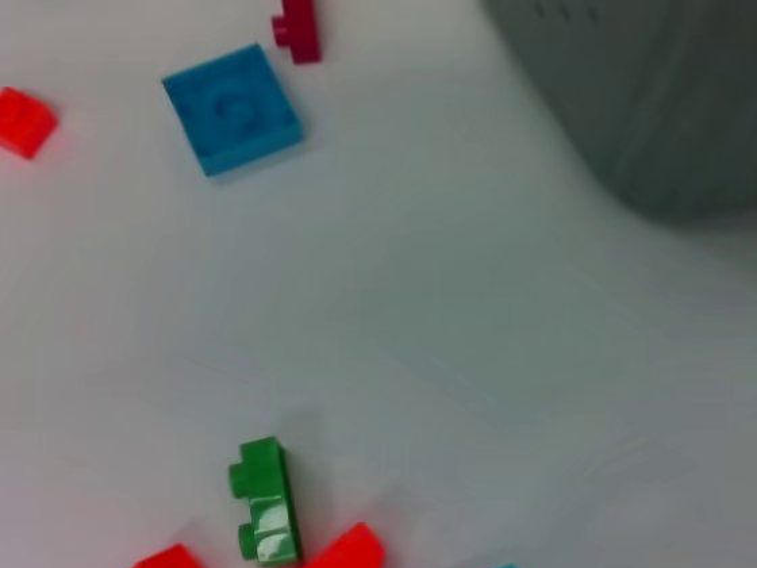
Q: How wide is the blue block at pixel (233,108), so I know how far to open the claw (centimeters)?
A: 3.2 centimeters
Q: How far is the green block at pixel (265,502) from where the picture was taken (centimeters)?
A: 20.7 centimeters
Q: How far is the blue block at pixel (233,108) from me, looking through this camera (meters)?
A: 0.249 meters
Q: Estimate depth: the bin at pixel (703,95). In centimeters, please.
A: 18.7 centimeters
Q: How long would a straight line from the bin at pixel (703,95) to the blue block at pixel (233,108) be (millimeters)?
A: 138 millimeters
